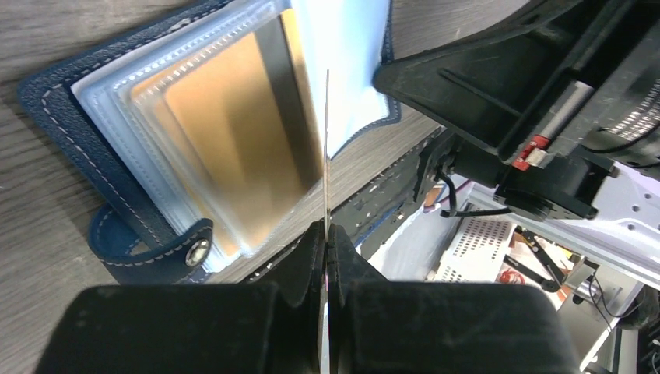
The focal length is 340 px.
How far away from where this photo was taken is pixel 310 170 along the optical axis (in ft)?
0.538

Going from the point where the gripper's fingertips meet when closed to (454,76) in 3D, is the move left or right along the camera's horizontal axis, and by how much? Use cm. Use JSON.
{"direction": "right", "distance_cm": 7.0}

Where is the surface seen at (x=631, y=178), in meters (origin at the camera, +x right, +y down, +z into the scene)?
(0.296, -0.010, 0.326)

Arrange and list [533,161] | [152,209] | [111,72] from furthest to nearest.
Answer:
[533,161] > [152,209] > [111,72]

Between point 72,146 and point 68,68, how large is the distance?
0.019 metres

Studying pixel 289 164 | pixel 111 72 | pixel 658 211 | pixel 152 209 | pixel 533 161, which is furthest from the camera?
pixel 658 211

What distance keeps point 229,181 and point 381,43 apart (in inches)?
4.60

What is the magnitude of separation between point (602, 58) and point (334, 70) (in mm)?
124

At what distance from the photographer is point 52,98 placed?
2.98 inches

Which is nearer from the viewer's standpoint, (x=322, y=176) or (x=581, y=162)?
(x=322, y=176)

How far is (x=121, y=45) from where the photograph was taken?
0.084 m

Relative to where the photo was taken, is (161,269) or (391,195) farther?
(391,195)

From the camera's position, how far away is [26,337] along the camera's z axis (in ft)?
0.337

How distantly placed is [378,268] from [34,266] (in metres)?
0.333

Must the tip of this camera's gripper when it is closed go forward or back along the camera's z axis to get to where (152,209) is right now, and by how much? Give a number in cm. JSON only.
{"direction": "back", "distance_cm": 4.7}

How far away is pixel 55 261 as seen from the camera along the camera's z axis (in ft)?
0.326

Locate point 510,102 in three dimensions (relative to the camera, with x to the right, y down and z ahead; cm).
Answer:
(9.7, -4.6, 17.9)

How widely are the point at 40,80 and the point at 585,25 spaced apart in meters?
0.203

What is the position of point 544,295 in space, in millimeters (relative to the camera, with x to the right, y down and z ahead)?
(22, 11, 35)

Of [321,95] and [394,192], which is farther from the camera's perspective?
[394,192]

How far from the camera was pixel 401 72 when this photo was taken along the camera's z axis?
185 mm

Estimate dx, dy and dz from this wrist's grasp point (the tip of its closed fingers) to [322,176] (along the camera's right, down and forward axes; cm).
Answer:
(-0.1, -2.4, 3.0)

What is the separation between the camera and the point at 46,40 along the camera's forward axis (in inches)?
2.99

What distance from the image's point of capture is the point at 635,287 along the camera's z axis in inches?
31.11

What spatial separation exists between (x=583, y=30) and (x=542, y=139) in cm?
5.1

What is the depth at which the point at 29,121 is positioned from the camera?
0.263 feet

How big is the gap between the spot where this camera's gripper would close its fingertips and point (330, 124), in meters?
0.055
